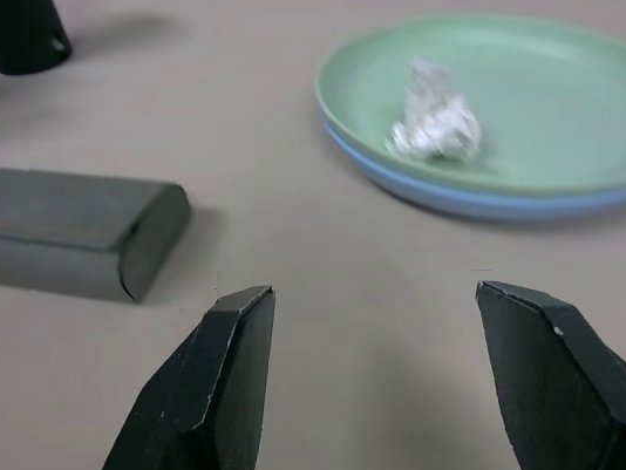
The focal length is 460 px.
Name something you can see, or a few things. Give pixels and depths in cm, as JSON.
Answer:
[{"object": "light blue plate", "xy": [505, 199], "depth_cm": 18.5}]

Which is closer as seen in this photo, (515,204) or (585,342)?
(585,342)

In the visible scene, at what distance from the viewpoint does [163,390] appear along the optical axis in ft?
0.214

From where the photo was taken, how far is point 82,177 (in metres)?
0.210

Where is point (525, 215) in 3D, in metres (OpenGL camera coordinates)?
(0.088, 0.008, -0.188)

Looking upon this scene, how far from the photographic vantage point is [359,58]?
296 millimetres

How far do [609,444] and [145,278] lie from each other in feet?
0.564

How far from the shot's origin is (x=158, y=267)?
200mm

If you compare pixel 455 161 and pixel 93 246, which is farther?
pixel 455 161

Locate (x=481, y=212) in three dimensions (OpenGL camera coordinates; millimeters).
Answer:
(71, 9, -193)

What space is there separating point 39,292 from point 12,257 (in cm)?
1.8

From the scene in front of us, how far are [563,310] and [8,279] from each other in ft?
0.687

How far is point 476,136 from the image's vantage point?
0.718ft

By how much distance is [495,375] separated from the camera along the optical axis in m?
0.093

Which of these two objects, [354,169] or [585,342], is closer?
[585,342]

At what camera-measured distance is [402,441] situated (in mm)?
116

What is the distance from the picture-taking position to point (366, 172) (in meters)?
0.221

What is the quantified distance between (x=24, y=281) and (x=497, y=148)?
0.227m
